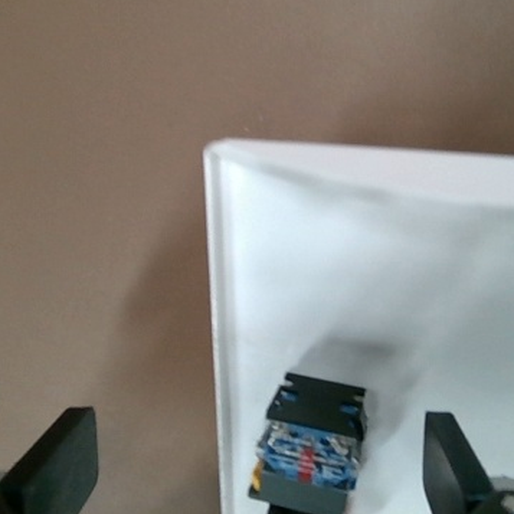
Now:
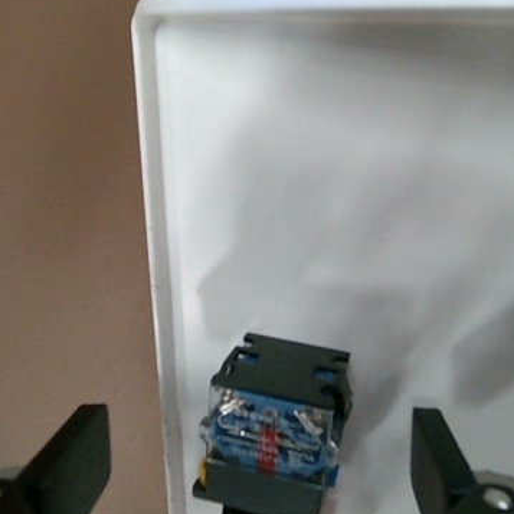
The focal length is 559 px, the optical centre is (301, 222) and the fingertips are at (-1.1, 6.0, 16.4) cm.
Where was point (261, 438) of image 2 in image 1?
[302, 456]
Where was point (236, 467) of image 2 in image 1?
[283, 477]
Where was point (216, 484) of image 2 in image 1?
[267, 489]
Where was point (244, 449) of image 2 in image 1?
[288, 464]
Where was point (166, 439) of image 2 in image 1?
[221, 452]
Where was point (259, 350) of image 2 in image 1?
[299, 388]
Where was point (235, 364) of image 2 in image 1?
[281, 401]
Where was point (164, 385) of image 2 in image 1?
[221, 412]
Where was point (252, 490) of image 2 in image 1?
[294, 493]
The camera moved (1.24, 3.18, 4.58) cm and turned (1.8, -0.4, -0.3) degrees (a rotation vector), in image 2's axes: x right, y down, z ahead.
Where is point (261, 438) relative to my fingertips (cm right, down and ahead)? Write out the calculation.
Match in image 1: (302, 456)
Lens distortion: small
Corrected for the turn = (302, 456) rotated by (-1.8, 0.4, 0.3) degrees = (305, 477)
Parallax in x = 305 - 261 = 44 px
Pixels from centre = 305 - 301 = 4 px
Depth = (focal length * move right - pixels from centre * move ahead) / parallax = (559 * 1.24 - 4 * 4.58) / 44 = (693.16 - 18.32) / 44 = 674.84 / 44 = 15.3 cm
Right of the camera = (x - centre x) * depth / focal length = (261 - 301) * 15.3 / 559 = -1.1 cm
Down from the camera = (y - centre y) * depth / focal length = (438 - 222) * 15.3 / 559 = 5.9 cm
From the fingertips = (right, down, depth) - fingertips = (-1.1, 5.9, 15.3) - (-1.1, 6.0, 16.4) = (0.0, -0.1, -1.1) cm
Would closing now pinch that exact spot? yes
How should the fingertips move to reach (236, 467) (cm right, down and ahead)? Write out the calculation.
Match in image 1: (283, 477)
Lens distortion: small
Corrected for the turn = (283, 477) rotated by (-1.8, 0.4, 0.3) degrees = (285, 498)
Parallax in x = 285 - 236 = 49 px
Pixels from centre = 285 - 301 = -16 px
Depth = (focal length * move right - pixels from centre * move ahead) / parallax = (559 * 1.24 - (-16) * 4.58) / 49 = (693.16 - (-73.28)) / 49 = 766.44 / 49 = 15.6 cm
Right of the camera = (x - centre x) * depth / focal length = (236 - 301) * 15.6 / 559 = -1.8 cm
Down from the camera = (y - centre y) * depth / focal length = (467 - 222) * 15.6 / 559 = 6.8 cm
From the fingertips = (right, down, depth) - fingertips = (-1.8, 6.8, 15.6) - (-1.1, 6.0, 16.4) = (-0.7, 0.8, -0.8) cm
Would closing now pinch that exact spot? yes
